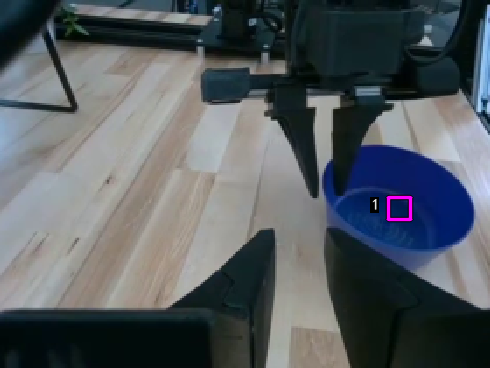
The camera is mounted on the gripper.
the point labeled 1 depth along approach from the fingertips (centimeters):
17
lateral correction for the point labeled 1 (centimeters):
right 10
